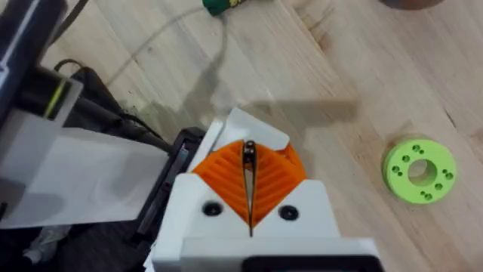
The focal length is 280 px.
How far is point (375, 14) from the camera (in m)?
0.375
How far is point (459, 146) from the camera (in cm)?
38.5
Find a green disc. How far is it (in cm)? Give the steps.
Location: (421, 190)
Edge pixels: (419, 140), (419, 203)
Span in the image = 203 - 140 = 63 px
True span: about 8.9 cm
Distance = focal length * true span / span in the image = 280 * 8.9 / 63 = 39.6 cm
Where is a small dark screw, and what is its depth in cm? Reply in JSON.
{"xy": [212, 207], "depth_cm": 13.7}
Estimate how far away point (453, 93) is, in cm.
37.8
